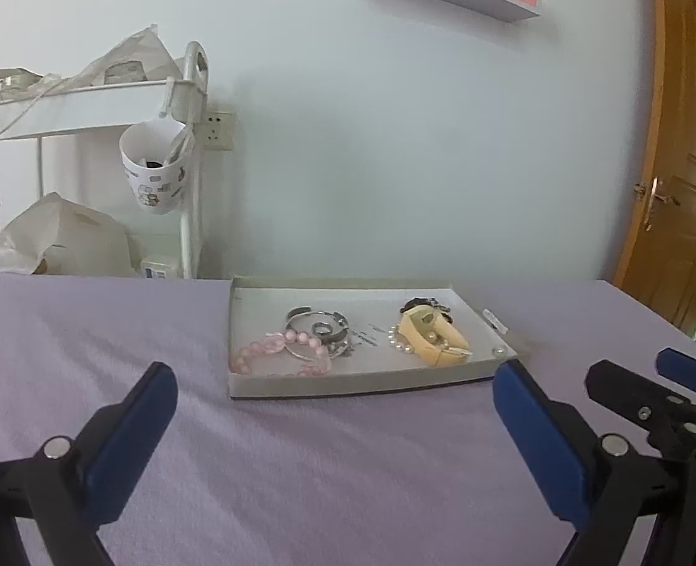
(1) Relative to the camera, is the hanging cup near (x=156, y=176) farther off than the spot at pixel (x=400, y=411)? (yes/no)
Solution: yes
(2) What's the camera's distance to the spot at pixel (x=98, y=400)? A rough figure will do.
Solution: 26 centimeters
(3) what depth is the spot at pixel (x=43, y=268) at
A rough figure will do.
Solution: 43 centimeters
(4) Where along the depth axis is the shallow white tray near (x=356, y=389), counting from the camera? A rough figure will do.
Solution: 32 centimeters
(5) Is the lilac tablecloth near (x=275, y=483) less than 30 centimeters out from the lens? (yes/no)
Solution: yes
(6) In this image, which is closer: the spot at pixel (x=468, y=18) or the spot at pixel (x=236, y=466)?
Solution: the spot at pixel (x=236, y=466)
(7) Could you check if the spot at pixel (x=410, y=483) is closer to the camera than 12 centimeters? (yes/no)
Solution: no
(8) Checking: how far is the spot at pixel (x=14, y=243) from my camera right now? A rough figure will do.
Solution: 42 centimeters
